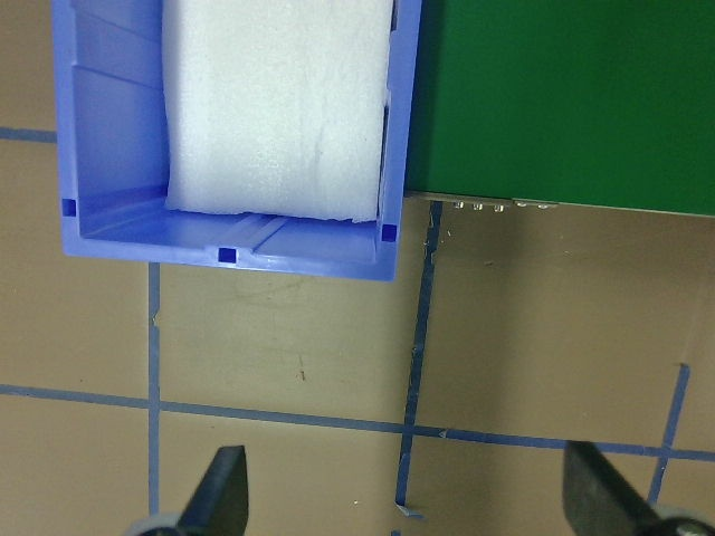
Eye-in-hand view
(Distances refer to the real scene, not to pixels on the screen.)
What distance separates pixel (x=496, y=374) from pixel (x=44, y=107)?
Best guess: 450 millimetres.
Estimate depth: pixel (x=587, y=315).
454 millimetres.
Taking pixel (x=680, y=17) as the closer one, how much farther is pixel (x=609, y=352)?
Pixel (x=609, y=352) sits 128 millimetres further back.
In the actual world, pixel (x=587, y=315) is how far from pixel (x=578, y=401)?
Best guess: 82 millimetres.
